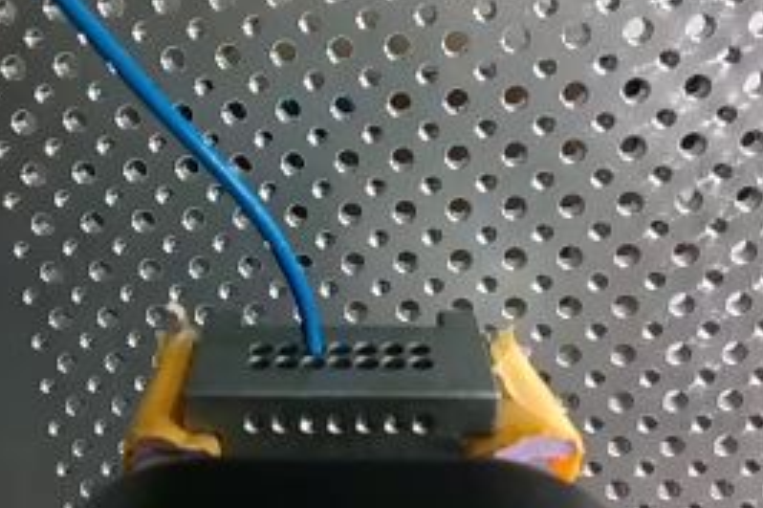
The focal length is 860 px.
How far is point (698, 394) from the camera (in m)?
0.333
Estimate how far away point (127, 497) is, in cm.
8.3
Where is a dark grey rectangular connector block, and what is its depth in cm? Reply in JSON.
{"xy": [388, 397], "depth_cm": 11.1}
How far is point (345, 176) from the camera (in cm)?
31.8
